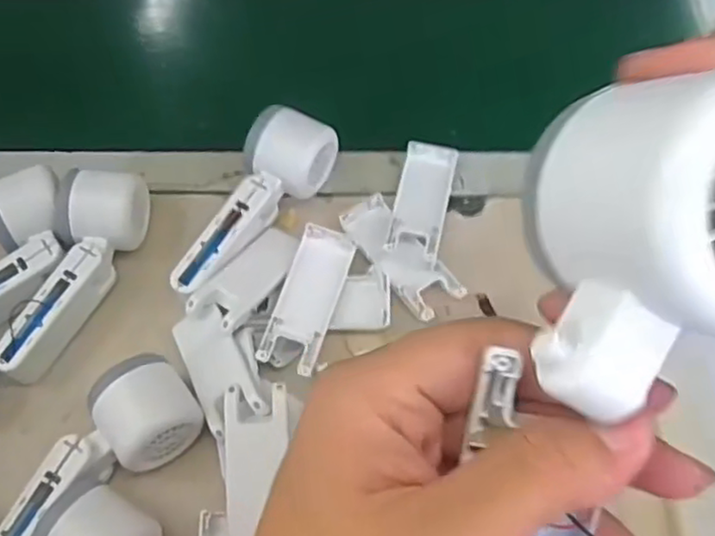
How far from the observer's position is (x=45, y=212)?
482 millimetres

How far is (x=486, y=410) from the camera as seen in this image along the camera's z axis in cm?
18.4

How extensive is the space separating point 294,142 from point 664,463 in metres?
0.371

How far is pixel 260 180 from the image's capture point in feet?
1.608

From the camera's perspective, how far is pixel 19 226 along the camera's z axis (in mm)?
475

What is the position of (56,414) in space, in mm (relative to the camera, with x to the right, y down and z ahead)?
(-203, 99, 439)

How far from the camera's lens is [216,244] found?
472 mm

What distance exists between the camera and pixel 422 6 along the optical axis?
0.766 m

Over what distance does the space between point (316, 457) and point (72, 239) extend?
0.368m

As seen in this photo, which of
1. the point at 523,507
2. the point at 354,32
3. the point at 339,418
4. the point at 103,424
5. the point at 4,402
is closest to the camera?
the point at 523,507

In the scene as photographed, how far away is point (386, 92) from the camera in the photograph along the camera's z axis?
80.3 cm

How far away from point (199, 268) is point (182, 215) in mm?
82

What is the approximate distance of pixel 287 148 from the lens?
501 mm

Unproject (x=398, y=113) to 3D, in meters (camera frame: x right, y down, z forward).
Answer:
(0.046, -0.182, 0.811)

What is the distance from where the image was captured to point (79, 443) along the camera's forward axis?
397 mm

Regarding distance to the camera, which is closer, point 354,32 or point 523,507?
point 523,507

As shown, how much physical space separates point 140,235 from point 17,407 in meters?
0.148

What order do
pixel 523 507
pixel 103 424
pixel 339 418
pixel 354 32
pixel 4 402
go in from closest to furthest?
pixel 523 507
pixel 339 418
pixel 103 424
pixel 4 402
pixel 354 32

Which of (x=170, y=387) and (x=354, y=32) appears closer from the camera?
(x=170, y=387)

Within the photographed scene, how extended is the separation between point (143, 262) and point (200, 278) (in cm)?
7.2

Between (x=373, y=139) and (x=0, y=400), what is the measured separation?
0.514 m

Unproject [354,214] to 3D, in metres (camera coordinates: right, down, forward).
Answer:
(-0.004, -0.041, 0.517)

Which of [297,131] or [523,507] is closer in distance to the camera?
[523,507]
